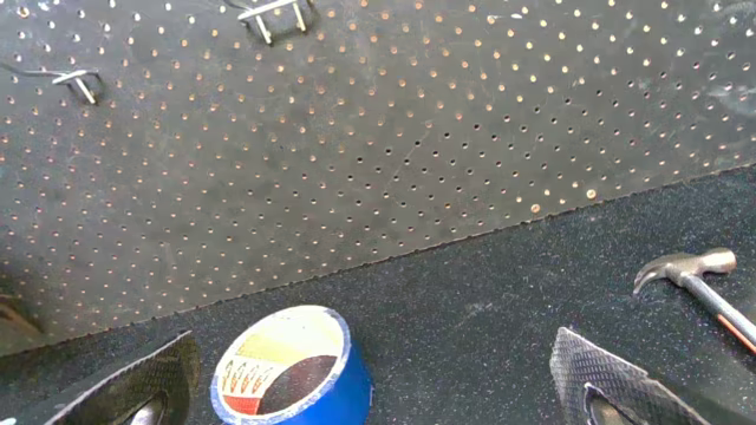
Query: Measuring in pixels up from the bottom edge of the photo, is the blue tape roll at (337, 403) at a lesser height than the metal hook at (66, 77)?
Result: yes
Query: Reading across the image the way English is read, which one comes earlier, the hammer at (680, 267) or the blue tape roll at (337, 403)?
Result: the blue tape roll
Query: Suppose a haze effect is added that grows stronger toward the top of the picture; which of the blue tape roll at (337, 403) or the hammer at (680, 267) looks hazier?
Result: the hammer
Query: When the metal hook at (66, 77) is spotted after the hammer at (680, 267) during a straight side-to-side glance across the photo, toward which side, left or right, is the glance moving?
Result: left
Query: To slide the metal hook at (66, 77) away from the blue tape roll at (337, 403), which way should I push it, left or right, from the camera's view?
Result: left
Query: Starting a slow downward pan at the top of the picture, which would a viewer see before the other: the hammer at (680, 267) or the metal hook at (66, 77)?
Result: the metal hook
